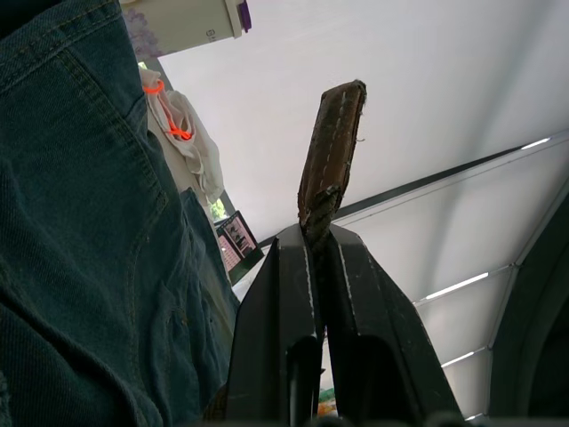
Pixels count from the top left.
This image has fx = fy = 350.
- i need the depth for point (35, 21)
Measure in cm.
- roughly 18.8 centimeters
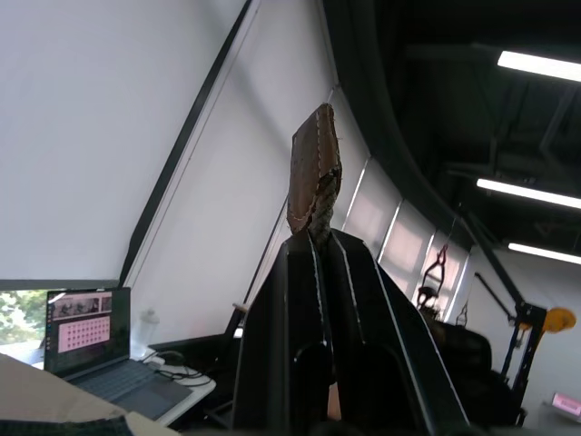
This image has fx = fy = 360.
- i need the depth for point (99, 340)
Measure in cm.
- roughly 99.7 centimeters
